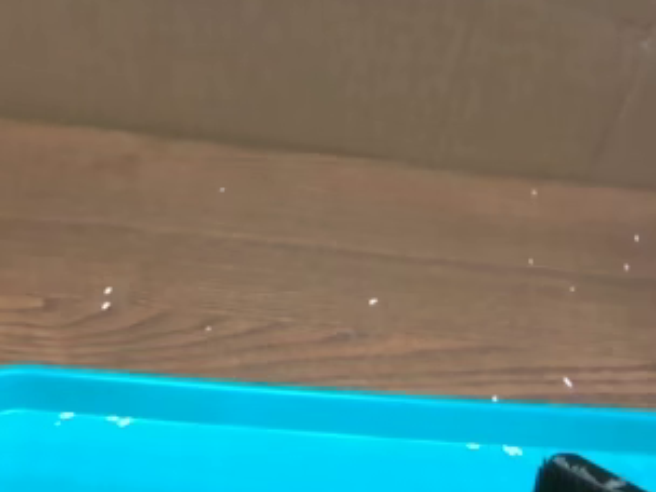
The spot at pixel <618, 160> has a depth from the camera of 67.1 cm.
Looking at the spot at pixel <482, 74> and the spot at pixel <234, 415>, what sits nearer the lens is the spot at pixel <234, 415>.
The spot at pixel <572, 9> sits 59.4 cm from the camera.
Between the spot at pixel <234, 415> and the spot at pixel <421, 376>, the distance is 11.2 cm.
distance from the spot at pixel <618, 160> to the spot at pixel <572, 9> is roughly 14.9 cm
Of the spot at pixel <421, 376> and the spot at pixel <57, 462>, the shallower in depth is the spot at pixel <57, 462>.
